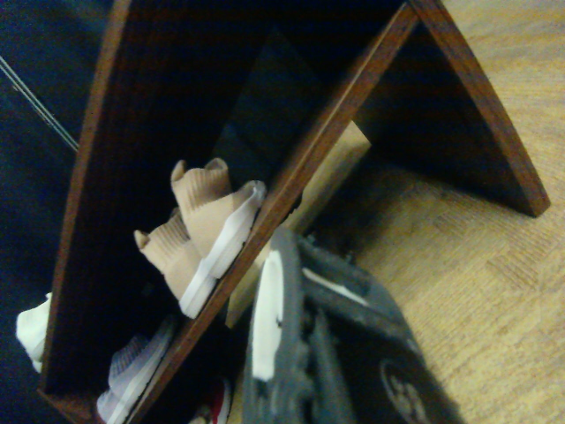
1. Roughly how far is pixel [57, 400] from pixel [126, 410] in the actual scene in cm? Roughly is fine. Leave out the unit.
10
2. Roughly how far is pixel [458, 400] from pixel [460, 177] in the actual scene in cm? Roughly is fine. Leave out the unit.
15
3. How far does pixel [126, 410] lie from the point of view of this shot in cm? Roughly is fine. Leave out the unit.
31
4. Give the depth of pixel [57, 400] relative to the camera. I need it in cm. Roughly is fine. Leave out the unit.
33
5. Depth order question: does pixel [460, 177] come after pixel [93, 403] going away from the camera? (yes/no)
No
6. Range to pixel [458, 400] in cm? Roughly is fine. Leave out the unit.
14
